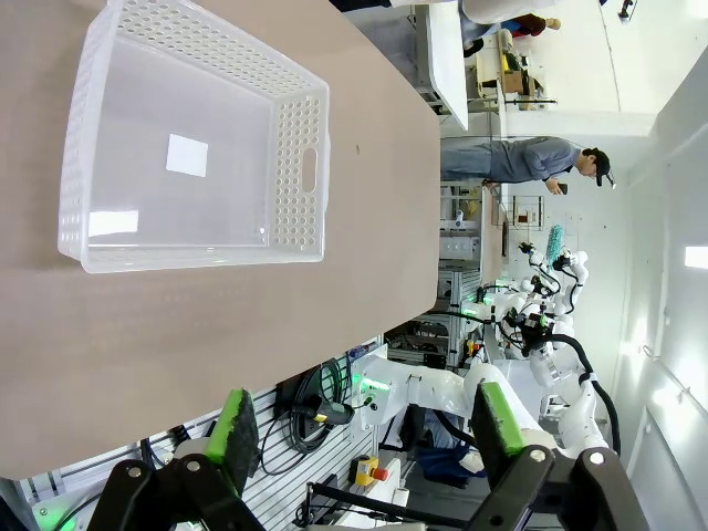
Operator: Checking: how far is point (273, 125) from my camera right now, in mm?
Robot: The camera is 469 millimeters from point (273, 125).
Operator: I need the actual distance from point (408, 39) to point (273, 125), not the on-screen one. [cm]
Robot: Best guess: 134.4 centimeters.
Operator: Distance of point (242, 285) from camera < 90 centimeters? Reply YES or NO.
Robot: YES
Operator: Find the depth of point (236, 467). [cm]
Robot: Looks like 10.1 centimeters.
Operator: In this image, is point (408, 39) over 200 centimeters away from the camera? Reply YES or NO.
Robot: NO
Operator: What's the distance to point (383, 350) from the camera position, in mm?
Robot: Somewhere near 1179 millimeters.
